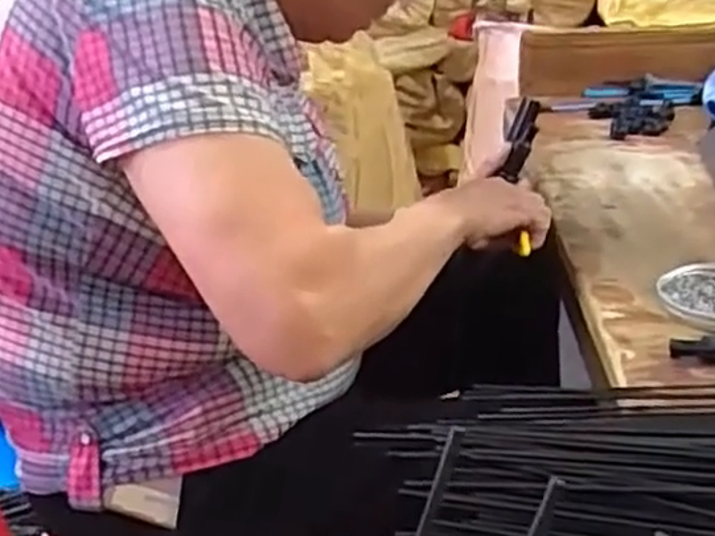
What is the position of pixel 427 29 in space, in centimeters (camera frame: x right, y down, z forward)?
(17.1, -58.4, 220.9)

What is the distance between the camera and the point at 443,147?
232.5 centimetres

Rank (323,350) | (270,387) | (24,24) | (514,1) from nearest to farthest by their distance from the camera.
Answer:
(323,350), (24,24), (270,387), (514,1)

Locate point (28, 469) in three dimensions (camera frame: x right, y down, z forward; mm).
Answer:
(-280, 172, 775)

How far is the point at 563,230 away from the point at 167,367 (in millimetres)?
360

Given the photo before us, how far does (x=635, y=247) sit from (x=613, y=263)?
4.5 centimetres

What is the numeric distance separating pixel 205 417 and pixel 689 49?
2.545ft

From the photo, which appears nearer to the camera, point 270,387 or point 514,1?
point 270,387

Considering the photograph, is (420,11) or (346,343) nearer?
(346,343)

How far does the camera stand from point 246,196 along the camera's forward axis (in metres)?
0.570

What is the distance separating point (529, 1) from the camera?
2198 mm

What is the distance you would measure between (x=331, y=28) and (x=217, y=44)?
197 millimetres

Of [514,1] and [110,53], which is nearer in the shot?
[110,53]

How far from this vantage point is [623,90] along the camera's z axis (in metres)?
1.140

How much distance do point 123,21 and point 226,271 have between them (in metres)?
0.196

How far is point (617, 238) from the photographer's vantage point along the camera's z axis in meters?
0.786

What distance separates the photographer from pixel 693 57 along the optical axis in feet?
3.686

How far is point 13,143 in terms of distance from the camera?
0.694 m

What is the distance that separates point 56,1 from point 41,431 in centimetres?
34.5

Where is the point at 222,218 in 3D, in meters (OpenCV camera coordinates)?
(-0.085, -0.031, 0.571)

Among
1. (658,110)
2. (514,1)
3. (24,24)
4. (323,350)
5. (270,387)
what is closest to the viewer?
(323,350)

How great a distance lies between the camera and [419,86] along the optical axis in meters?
2.246

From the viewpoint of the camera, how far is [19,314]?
72.7 cm
